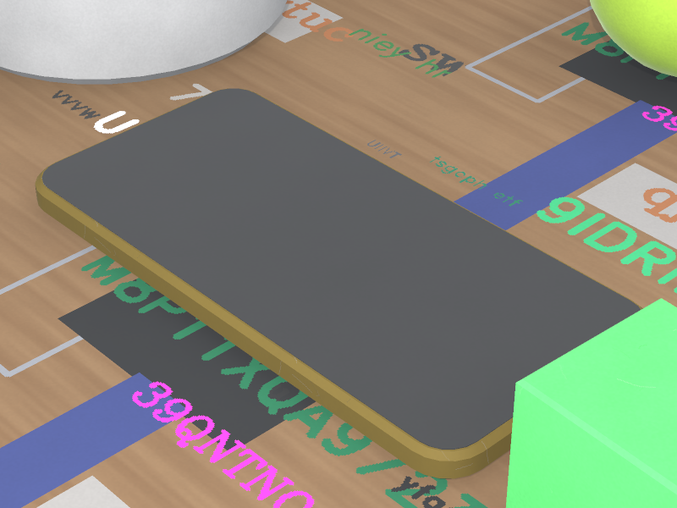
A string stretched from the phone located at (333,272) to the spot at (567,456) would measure 105 mm.
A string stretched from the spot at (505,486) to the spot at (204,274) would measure 95 mm.
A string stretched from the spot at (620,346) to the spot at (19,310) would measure 155 mm.
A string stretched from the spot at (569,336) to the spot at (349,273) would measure 56 mm.
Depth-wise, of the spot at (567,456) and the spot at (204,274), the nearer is the spot at (567,456).
